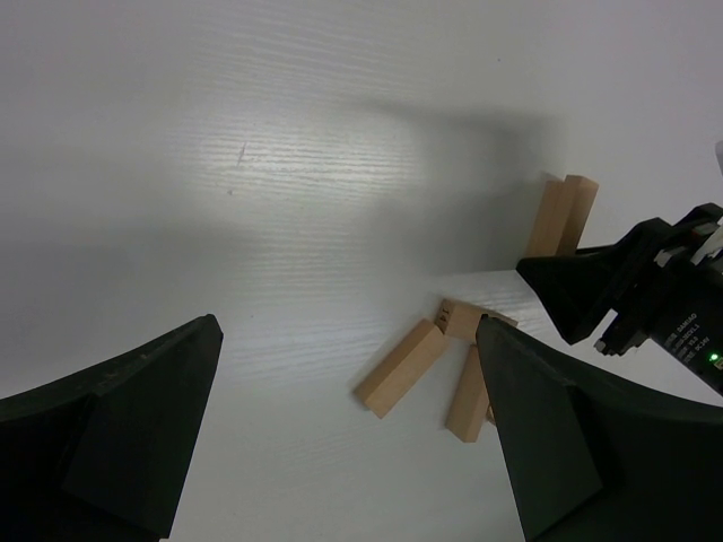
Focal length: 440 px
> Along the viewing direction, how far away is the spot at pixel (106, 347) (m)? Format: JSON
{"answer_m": 0.226}
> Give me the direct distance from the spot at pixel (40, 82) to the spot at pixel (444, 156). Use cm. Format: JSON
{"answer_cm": 22.3}
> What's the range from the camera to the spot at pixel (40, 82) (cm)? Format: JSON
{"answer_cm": 18.7}
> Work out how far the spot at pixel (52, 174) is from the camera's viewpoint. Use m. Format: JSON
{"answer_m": 0.196}
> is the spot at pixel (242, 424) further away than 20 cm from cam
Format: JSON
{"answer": true}
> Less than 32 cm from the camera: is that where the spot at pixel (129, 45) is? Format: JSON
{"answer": true}
